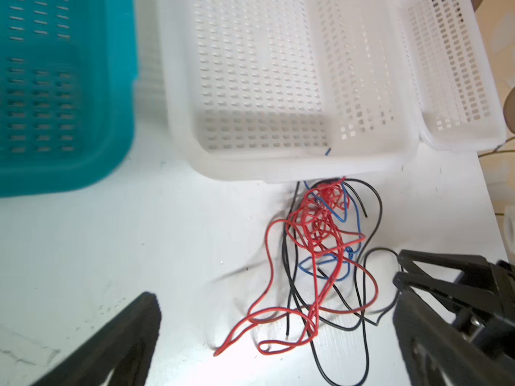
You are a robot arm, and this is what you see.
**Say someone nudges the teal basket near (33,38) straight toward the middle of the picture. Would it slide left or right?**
right

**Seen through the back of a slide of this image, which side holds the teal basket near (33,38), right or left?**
right

